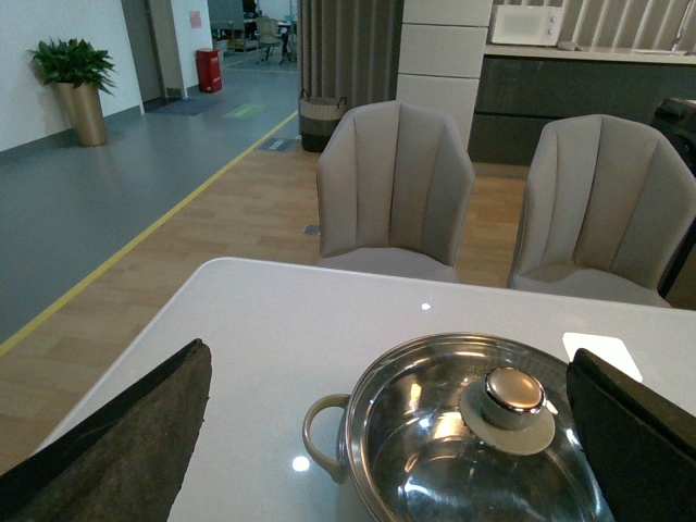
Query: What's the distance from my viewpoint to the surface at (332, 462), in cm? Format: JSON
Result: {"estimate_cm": 36.0}
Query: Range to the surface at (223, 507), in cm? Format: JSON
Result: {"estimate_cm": 43.3}
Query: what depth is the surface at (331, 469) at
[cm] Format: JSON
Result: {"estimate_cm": 35.9}
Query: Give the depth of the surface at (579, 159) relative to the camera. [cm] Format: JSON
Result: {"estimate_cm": 129.2}
